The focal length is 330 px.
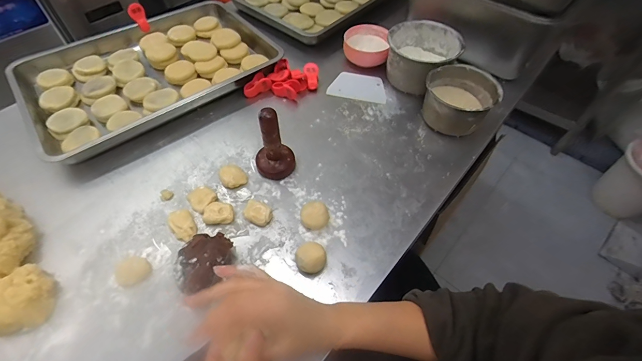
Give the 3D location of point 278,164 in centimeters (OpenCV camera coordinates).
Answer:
(-7.2, -2.8, 55.5)

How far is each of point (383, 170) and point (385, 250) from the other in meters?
0.150

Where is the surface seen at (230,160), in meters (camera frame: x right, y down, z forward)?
(-0.164, -0.037, 0.589)

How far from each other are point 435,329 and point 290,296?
16.1 centimetres

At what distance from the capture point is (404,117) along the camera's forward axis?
65.6 cm

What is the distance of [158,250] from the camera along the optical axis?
1.596 ft

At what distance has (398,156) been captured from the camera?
60.3cm

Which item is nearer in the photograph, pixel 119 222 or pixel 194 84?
pixel 119 222

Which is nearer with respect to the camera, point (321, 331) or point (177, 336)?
point (321, 331)

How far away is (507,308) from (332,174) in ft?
1.073

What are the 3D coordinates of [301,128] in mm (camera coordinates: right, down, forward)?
(-39, -101, 633)

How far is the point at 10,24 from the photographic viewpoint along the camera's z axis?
1.127 m

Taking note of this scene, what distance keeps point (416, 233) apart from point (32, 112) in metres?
0.716

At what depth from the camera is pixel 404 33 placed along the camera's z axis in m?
0.713

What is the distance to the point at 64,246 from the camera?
0.490m

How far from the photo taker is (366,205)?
1.759 ft

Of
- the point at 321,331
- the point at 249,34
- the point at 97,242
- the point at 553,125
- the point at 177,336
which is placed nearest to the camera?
the point at 321,331

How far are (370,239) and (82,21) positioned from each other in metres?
1.613

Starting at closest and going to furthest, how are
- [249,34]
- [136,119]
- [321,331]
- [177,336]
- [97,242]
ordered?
[321,331], [177,336], [97,242], [136,119], [249,34]

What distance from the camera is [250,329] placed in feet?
0.920

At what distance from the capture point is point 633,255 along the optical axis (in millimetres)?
1513

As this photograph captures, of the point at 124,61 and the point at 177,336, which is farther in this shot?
the point at 124,61

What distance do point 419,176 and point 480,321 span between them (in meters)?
0.282
